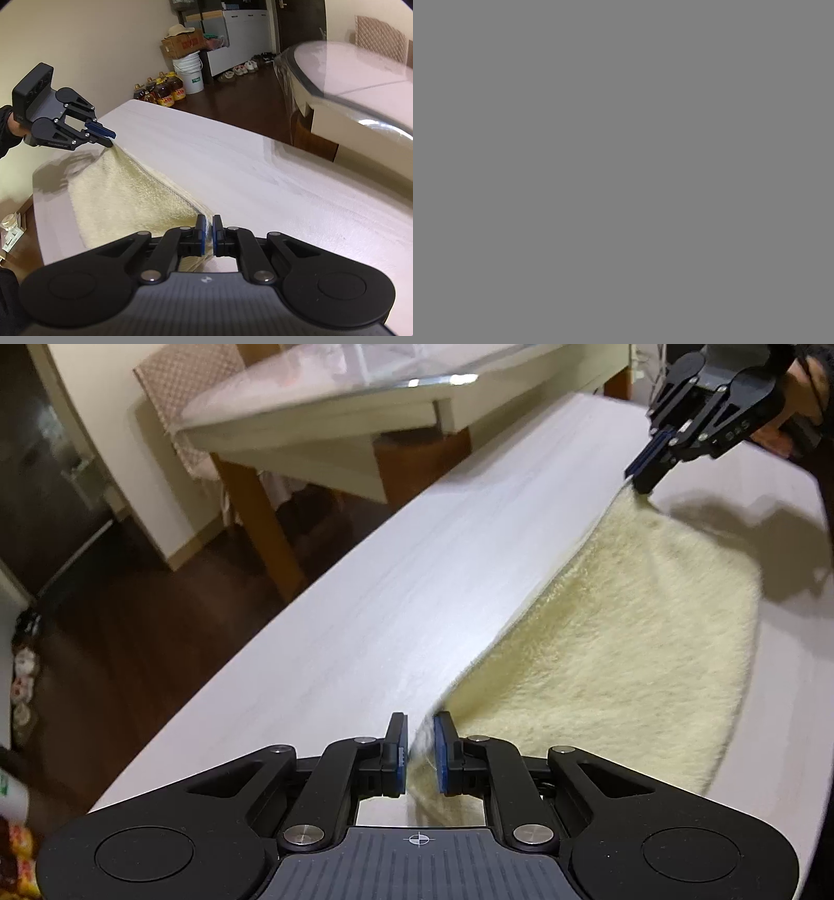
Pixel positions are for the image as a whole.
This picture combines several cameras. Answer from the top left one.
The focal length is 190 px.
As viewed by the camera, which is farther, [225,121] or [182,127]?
[225,121]

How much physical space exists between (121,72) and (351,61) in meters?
1.885

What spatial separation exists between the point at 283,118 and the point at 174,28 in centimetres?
145.6

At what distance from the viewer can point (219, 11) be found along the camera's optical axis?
1642 mm

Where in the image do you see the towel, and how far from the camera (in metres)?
(124, 191), 0.250 metres

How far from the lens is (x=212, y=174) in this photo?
0.833ft

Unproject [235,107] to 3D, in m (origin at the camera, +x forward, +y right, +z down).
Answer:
(1.648, 0.257, -0.616)

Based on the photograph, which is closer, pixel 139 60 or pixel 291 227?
pixel 291 227

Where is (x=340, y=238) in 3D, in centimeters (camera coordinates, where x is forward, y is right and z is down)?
(15.4, 13.6, 6.4)

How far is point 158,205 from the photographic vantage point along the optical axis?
8.06 inches

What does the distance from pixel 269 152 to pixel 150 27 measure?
2.077 meters

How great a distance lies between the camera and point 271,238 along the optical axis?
0.268 feet

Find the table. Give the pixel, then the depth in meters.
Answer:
(258, 171), 0.242 meters

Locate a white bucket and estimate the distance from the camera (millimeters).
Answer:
(189,75), 1849 millimeters

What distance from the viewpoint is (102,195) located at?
254mm

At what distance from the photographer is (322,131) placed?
0.726ft

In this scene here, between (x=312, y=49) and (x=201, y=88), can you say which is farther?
(x=201, y=88)

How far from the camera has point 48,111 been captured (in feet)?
0.763

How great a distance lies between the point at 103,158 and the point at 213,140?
20.1 centimetres

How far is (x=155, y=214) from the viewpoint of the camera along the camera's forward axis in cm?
19.5
